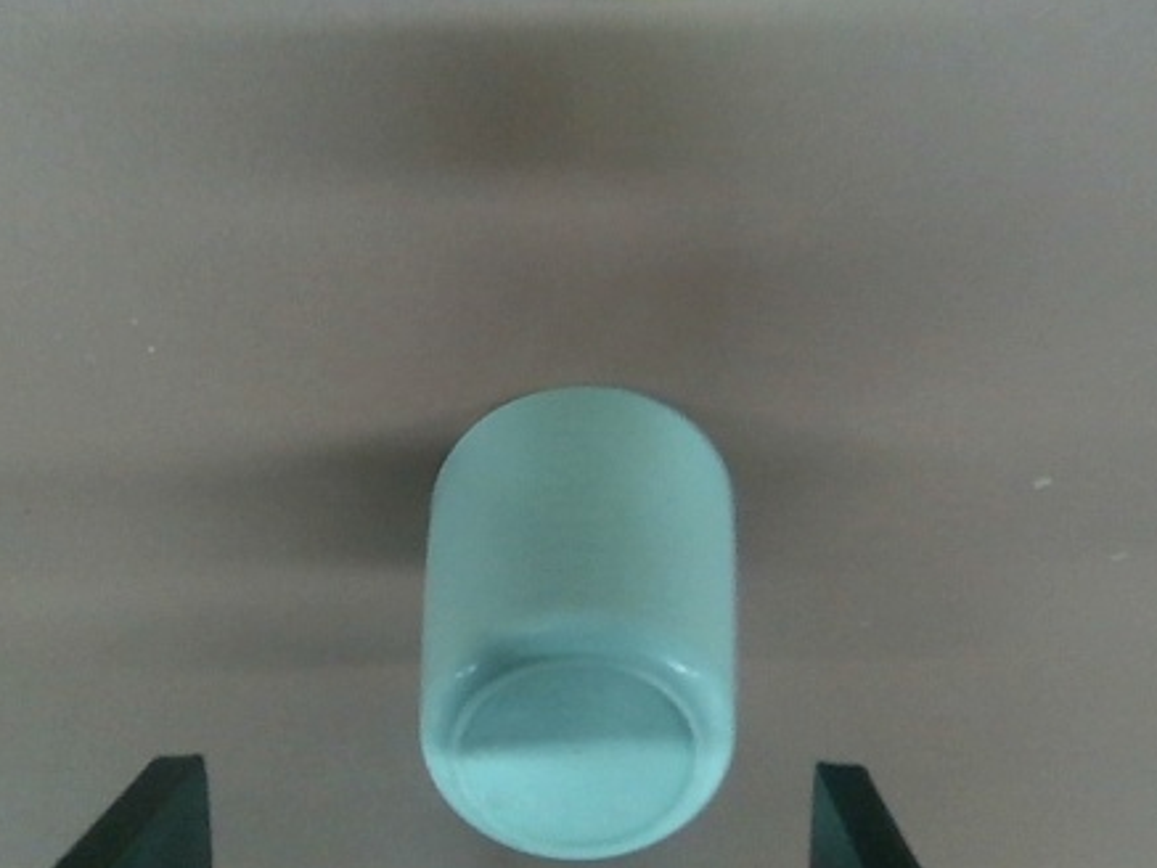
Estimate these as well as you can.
<question>I need the width of the light blue tumbler at pixel x=578, y=583.
a. 20.8 cm b. 6.0 cm c. 11.2 cm</question>
<answer>b. 6.0 cm</answer>
<question>longest dimension the light blue tumbler at pixel x=578, y=583
a. 15.4 cm b. 10.3 cm c. 6.9 cm d. 23.1 cm</question>
<answer>b. 10.3 cm</answer>
